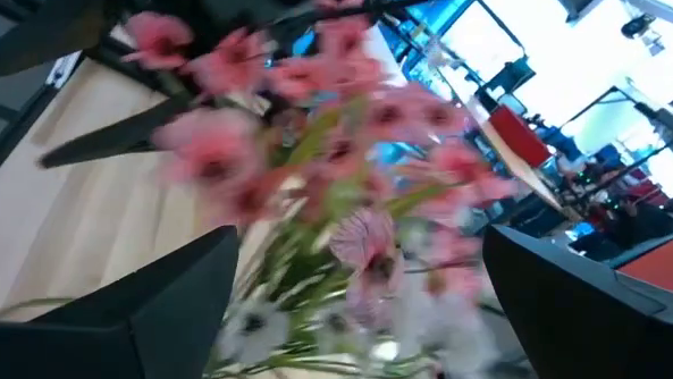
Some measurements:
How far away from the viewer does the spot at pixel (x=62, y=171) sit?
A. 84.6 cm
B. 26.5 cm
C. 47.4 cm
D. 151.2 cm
C. 47.4 cm
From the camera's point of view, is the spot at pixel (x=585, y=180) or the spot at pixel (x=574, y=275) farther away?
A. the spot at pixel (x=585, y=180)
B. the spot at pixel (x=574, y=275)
A. the spot at pixel (x=585, y=180)
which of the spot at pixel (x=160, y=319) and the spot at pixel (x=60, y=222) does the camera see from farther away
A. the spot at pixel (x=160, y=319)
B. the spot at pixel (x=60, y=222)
B. the spot at pixel (x=60, y=222)
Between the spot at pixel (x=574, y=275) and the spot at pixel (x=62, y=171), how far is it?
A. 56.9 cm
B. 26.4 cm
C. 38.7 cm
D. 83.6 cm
A. 56.9 cm
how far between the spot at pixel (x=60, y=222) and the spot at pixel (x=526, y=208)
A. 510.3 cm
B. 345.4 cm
B. 345.4 cm
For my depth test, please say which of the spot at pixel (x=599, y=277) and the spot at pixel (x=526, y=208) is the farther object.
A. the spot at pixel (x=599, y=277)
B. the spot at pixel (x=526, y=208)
B. the spot at pixel (x=526, y=208)
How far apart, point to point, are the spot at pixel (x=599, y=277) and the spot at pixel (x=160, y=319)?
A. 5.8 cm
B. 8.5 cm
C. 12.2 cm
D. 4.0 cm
B. 8.5 cm
